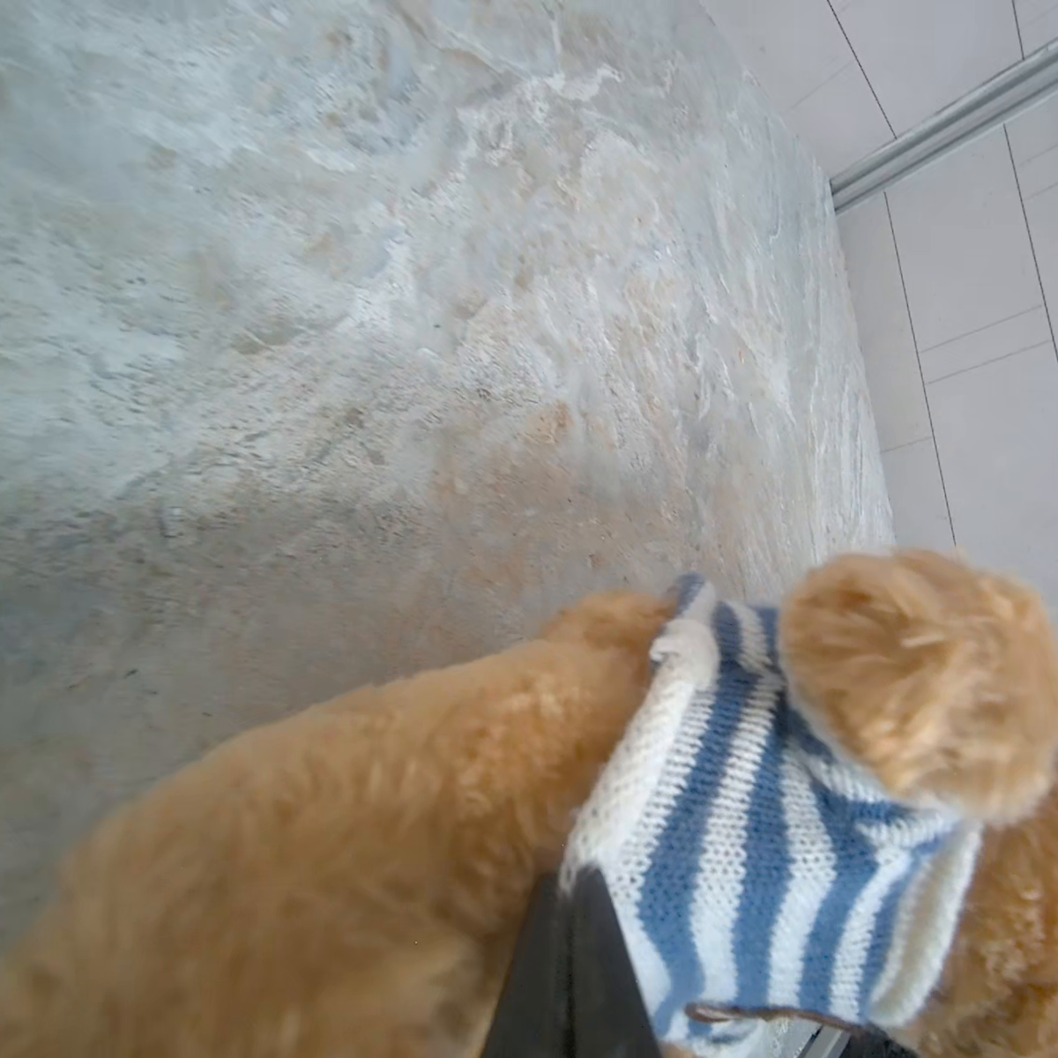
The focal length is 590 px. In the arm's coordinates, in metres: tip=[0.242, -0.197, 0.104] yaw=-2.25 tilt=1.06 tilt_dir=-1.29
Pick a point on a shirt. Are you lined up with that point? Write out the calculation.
Shirt: at (749, 825)
Where the gripper would land, going straight down: (302, 857)
Offset right in the image ≈ 0.022 m
Offset up in the image ≈ 0.010 m
Image right, in the arm's axes = (cos(yaw), sin(yaw)) = (cos(-2.25), sin(-2.25)) = (-0.628, -0.778)
Image up, in the arm's axes = (-sin(yaw), cos(yaw)) = (0.778, -0.628)
Move = offset right · image right + offset up · image up = 0.022 · (-0.628, -0.778) + 0.010 · (0.778, -0.628) = (-0.006, -0.023) m
New position = tip + move = (0.242, -0.197) + (-0.006, -0.023) = (0.236, -0.220) m
Distance to move = √((-0.006)² + (-0.023)²) = 0.024 m
Lined up (within 0.02 m)? 0.024 ≥ 0.02, so no
